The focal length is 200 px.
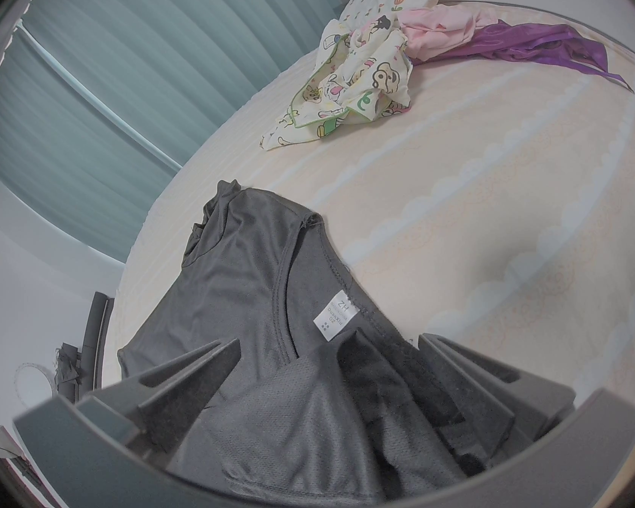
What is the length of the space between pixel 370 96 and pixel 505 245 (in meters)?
0.180

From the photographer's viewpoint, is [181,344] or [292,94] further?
[292,94]

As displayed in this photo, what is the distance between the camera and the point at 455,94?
151 millimetres

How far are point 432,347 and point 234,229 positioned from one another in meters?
0.244

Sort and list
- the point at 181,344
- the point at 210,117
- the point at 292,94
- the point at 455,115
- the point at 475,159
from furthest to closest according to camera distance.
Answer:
the point at 210,117 → the point at 292,94 → the point at 181,344 → the point at 455,115 → the point at 475,159

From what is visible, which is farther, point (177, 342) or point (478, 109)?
point (177, 342)

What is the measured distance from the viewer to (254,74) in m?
0.978

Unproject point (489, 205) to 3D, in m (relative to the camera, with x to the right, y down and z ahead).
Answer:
(0.116, -0.031, 0.103)

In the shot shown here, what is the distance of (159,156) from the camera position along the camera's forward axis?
3.828 ft

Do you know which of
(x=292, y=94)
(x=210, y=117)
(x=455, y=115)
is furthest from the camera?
(x=210, y=117)

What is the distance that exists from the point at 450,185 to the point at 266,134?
0.989ft

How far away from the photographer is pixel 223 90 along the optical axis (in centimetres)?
99.5

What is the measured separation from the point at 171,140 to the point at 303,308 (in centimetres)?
169.9

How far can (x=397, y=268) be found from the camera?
0.125m

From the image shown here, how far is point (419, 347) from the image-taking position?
9.1 cm

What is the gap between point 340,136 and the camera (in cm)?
22.1

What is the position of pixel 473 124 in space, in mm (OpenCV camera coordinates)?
(146, -119, 128)

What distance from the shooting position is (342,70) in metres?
0.182

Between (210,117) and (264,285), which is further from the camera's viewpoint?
(210,117)

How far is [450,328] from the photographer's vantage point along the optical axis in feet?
0.306

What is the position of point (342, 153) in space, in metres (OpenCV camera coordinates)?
(0.028, -0.113, 0.204)

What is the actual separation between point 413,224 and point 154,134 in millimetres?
1781
